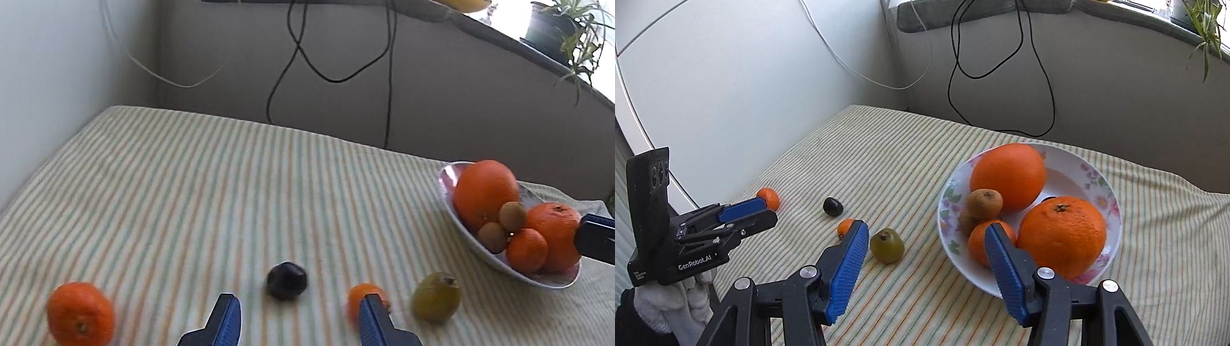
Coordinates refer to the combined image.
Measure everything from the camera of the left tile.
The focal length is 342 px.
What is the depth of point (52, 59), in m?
0.238
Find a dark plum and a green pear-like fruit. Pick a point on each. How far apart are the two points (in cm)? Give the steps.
Dark plum: pixel (287, 281), depth ≈ 20.2 cm
Green pear-like fruit: pixel (435, 303), depth ≈ 20.4 cm
Difference in the image plane ≈ 9.7 cm
Depth difference = 20.4 - 20.2 = 0.2 cm
Distance = sqrt(difference in the image plane^2 + depth difference^2) = sqrt(9.7^2 + 0.2^2) = 9.7 cm
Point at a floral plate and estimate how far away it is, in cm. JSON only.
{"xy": [545, 278], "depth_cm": 23.8}
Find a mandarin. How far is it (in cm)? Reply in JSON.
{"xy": [80, 317], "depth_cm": 13.6}
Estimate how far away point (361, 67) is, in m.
0.529
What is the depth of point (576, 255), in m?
0.227
